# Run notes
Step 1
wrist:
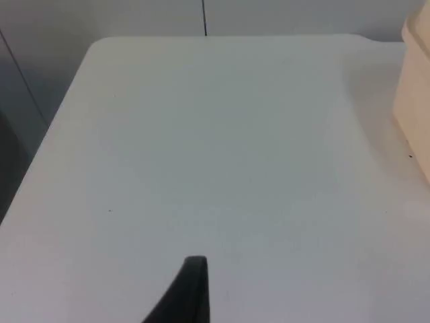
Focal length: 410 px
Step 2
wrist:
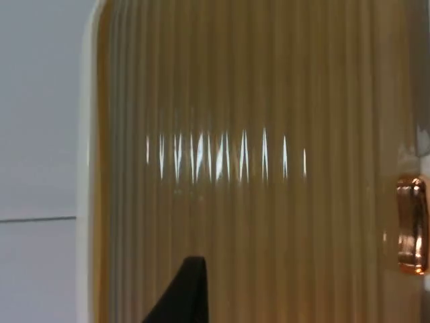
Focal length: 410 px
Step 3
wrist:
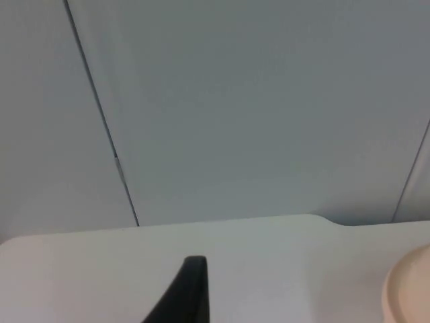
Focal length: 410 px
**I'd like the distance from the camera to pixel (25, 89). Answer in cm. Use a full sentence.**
The scene depth at pixel (25, 89) is 44.3 cm.

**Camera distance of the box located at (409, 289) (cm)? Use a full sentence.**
The distance from the camera to the box located at (409, 289) comes out to 38.4 cm.

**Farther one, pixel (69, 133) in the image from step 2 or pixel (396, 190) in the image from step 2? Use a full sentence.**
Of pixel (69, 133) in the image from step 2 and pixel (396, 190) in the image from step 2, the one sitting further away is pixel (69, 133) in the image from step 2.

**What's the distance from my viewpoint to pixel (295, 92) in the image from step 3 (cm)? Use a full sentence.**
The depth of pixel (295, 92) in the image from step 3 is 46.3 cm.

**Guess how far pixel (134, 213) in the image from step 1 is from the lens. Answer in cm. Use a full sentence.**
Pixel (134, 213) in the image from step 1 lies at roughly 48.3 cm from the camera.

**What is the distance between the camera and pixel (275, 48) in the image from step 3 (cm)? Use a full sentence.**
The z-distance from the camera to pixel (275, 48) in the image from step 3 is 42.2 cm.

